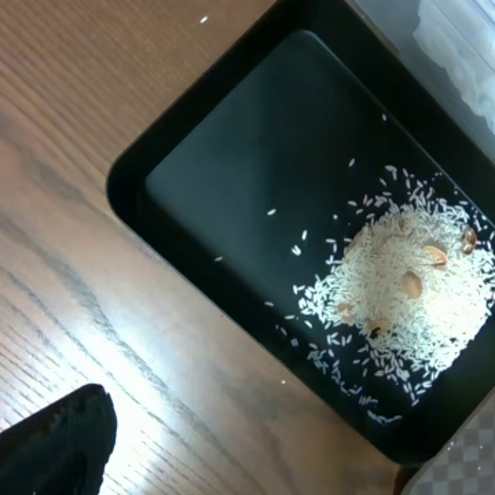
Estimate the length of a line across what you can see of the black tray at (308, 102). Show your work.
Physical span ≈ 19.6 cm
Edge pixels: (249, 333), (456, 126)
Apparent span = √((456 − 249)² + (333 − 126)²) = 293 px
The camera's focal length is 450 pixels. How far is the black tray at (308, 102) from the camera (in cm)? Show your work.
Distance from the camera = focal length × physical span / apparent span = 450 × 19.6 / 293 = 30.1 cm
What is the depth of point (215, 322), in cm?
30.1
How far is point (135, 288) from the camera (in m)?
0.291
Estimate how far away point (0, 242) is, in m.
0.275
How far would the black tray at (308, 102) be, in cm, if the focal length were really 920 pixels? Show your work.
Distance from the camera = focal length × physical span / apparent span = 920 × 19.6 / 293 = 61.5 cm
